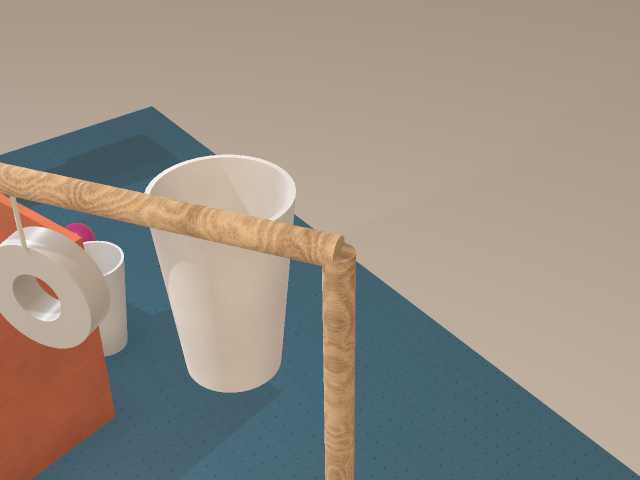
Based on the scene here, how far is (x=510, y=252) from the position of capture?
2.278 metres

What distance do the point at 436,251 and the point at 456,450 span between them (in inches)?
53.49

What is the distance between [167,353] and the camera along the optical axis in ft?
3.496

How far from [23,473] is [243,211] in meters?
0.492

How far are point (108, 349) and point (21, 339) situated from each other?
21.3cm

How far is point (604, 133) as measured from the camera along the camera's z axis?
2.733m

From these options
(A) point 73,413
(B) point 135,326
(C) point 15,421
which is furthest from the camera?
(B) point 135,326

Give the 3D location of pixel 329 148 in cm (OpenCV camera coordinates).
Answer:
(2.6, -25.1, 268.6)

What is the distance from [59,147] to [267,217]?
975 millimetres

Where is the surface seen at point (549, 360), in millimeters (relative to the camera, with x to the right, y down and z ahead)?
(462, 242, 1973)

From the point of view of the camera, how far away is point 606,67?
3079 millimetres

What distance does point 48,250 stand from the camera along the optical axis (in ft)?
1.721

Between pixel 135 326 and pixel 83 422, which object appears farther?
pixel 135 326

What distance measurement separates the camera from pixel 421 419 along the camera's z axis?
0.979 metres

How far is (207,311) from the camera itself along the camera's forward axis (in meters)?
0.505

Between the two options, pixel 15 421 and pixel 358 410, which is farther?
pixel 358 410

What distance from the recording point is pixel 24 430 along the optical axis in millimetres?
893

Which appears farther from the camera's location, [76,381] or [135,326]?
[135,326]

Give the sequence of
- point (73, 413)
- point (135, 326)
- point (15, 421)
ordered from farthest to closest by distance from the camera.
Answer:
point (135, 326)
point (73, 413)
point (15, 421)

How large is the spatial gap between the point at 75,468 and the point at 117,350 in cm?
16.5

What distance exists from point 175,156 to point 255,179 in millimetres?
901

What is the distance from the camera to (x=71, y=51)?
3237 millimetres

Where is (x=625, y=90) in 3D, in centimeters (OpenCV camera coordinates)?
(91.8, -44.9, 294.7)
